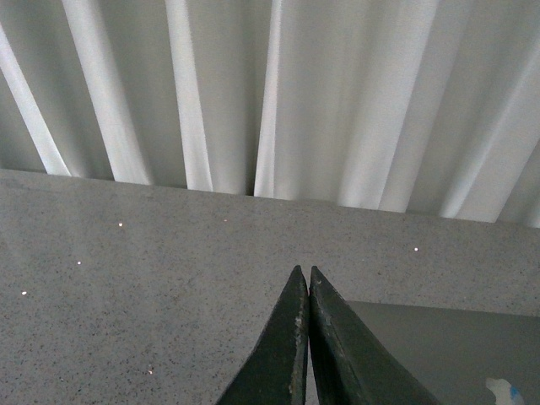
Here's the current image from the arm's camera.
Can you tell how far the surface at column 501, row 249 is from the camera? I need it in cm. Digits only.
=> 53.5
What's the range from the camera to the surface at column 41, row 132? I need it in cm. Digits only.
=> 59.0
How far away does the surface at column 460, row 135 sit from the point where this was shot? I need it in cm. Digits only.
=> 54.2
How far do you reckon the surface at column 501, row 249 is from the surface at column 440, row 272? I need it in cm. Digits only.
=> 13.7
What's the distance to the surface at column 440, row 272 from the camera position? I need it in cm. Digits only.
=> 48.4
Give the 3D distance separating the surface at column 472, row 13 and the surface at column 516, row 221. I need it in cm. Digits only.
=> 38.0
